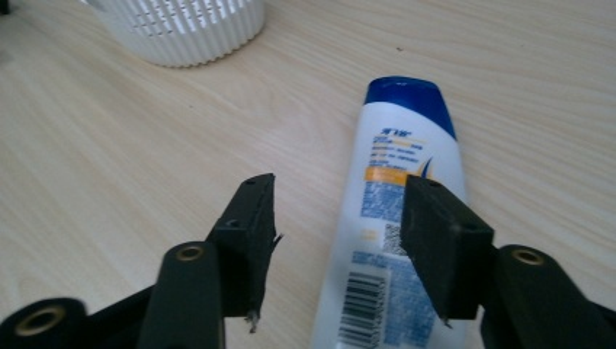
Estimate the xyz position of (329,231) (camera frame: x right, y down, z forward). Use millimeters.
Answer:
(12, 31, 172)

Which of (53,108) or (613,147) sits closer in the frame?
(613,147)

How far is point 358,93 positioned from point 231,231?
171 millimetres

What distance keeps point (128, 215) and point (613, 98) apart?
0.307m

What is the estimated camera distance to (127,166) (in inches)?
8.20

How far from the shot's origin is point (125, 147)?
21.6 cm

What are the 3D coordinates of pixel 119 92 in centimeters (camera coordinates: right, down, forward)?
(-14.6, -6.5, 24.5)

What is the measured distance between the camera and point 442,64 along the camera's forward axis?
0.224 m

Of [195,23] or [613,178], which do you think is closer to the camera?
[613,178]

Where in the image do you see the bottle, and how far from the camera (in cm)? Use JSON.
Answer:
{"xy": [395, 175], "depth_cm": 14.3}

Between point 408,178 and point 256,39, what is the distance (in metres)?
0.212

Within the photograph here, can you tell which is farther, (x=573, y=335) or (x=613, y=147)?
(x=613, y=147)

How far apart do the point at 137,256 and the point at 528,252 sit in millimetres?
182

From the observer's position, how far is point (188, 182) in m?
0.197

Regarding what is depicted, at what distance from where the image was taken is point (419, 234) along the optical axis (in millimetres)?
87

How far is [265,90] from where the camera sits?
0.753 feet

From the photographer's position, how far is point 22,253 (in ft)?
0.604

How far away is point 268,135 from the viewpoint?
208 mm
